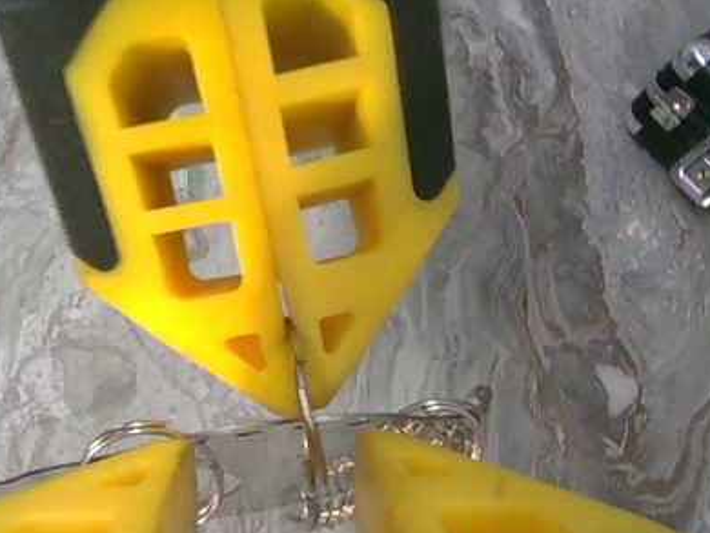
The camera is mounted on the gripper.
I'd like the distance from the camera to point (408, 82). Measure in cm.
8.7 centimetres.
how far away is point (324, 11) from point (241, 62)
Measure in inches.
0.5 inches.
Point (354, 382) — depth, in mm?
298 millimetres.
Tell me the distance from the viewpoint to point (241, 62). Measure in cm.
8.1 centimetres.
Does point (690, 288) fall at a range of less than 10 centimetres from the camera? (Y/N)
N.
